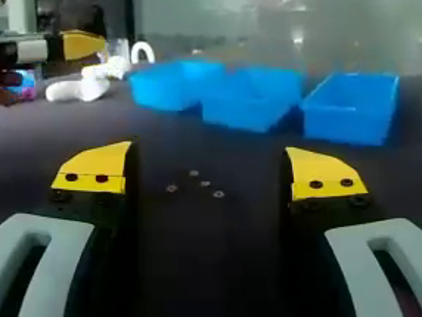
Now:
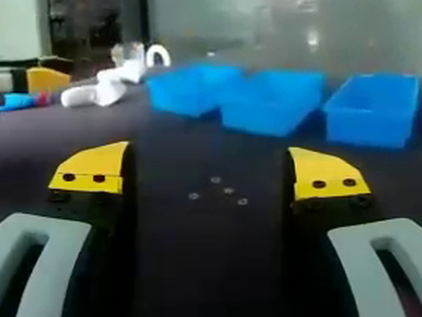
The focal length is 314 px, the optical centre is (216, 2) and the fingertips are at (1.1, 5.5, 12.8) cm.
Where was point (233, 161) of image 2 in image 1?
[219, 158]
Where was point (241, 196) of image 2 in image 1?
[216, 189]
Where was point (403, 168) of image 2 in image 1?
[391, 167]
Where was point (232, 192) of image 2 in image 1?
[208, 185]
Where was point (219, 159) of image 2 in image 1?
[205, 156]
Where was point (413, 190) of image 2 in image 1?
[402, 189]
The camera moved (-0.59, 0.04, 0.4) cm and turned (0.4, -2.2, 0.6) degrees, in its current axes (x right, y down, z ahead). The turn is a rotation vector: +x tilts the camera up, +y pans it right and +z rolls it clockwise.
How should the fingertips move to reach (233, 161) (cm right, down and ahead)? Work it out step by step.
Match in image 1: (219, 158)
Lens distortion: too large to triangulate
Estimated depth ≈ 34.1 cm
Right of the camera ≈ 2.1 cm
Down from the camera ≈ 19.0 cm
Offset = (right, down, depth) − fingertips = (2.1, 19.0, 34.1) − (1.1, 5.5, 12.8) = (1.0, 13.5, 21.3) cm
Between the fingers? no
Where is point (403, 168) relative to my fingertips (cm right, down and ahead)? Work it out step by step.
Match in image 1: (391, 167)
Lens distortion: too large to triangulate
Estimated depth ≈ 25.8 cm
Right of the camera ≈ 20.1 cm
Down from the camera ≈ 17.9 cm
Offset = (right, down, depth) − fingertips = (20.1, 17.9, 25.8) − (1.1, 5.5, 12.8) = (19.0, 12.4, 13.0) cm
Between the fingers? no
